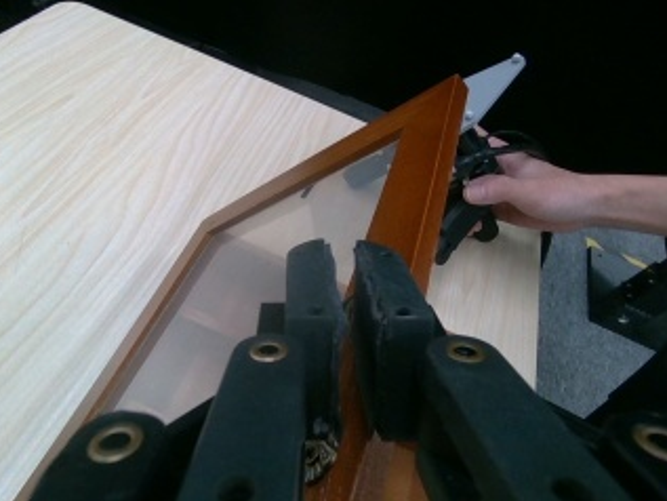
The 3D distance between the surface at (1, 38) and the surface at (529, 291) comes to 587 millimetres.
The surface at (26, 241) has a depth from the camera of 325 millimetres.
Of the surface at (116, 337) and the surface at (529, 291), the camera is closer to the surface at (116, 337).
